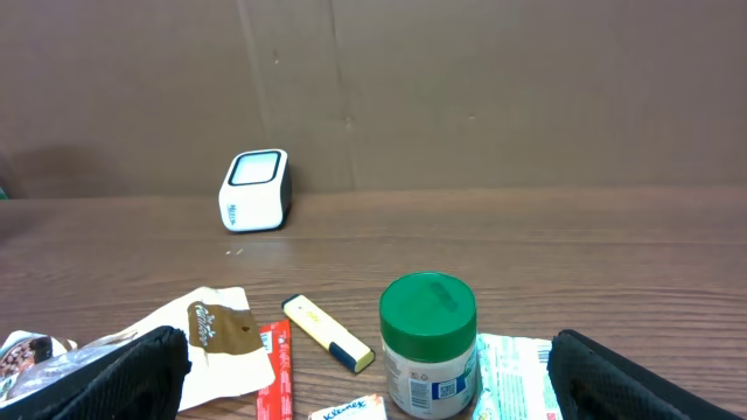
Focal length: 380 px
Should you shift left or right to be lined up with the jar at (426,303)? Answer: right
left/right distance from the fingertips to the brown-and-cream snack packet at (211,314) Answer: left 15 cm
Report the depth value at the jar at (426,303). Answer: about 25 cm
Estimate how much forward motion is left before the fingertips come level with the brown-and-cream snack packet at (211,314). Answer: about 21 cm
